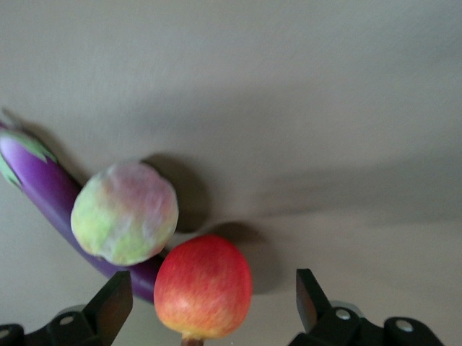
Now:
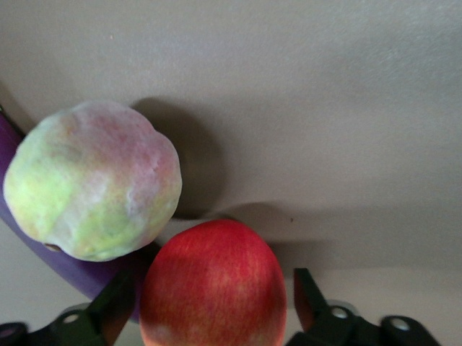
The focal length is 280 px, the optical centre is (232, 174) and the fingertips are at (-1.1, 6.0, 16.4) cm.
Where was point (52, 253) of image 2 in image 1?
[100, 262]
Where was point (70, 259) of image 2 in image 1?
[110, 265]
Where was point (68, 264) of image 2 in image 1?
[108, 267]
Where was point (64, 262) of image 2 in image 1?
[105, 266]
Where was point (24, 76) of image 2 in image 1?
[73, 141]
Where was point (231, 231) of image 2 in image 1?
[209, 245]
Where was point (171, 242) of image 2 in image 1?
[173, 252]
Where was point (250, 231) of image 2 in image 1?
[225, 243]
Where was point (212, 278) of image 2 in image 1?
[196, 275]
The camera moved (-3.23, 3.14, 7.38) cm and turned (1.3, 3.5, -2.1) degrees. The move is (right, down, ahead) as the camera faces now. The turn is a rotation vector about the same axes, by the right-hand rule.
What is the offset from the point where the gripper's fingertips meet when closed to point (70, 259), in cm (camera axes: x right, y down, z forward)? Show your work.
Match in image 1: (110, 265)
Lens distortion: small, but the parallax is too slight for a reliable depth
Depth ≈ 15.9 cm
Right of the camera = (x - centre x) · depth / focal length = (70 - 232) · 15.9 / 280 = -9.2 cm
Down from the camera = (y - centre y) · depth / focal length = (259 - 174) · 15.9 / 280 = 4.8 cm
Offset = (right, down, depth) - fingertips = (-9.2, 4.8, 15.9) - (-1.1, 6.0, 16.4) = (-8.1, -1.2, -0.5) cm
Between the fingers? no
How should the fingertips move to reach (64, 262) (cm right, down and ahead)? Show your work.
Match in image 1: (105, 266)
Lens distortion: small
Without the rotation = (105, 266) rotated by (-1.3, -3.5, 2.1) degrees = (79, 271)
Shift in x = 79 - 64 = 15 px
Pixels from centre = 79 - 232 = -153 px
Depth = (focal length · move right - pixels from centre · move ahead) / shift = (280 · (-3.23) - (-153) · 7.38) / 15 = (-904.4 - (-1129.14)) / 15 = 224.74 / 15 = 15.0 cm
Right of the camera = (x - centre x) · depth / focal length = (64 - 232) · 15.0 / 280 = -9.0 cm
Down from the camera = (y - centre y) · depth / focal length = (262 - 174) · 15.0 / 280 = 4.7 cm
Offset = (right, down, depth) - fingertips = (-9.0, 4.7, 15.0) - (-1.1, 6.0, 16.4) = (-7.9, -1.3, -1.4) cm
Between the fingers? no
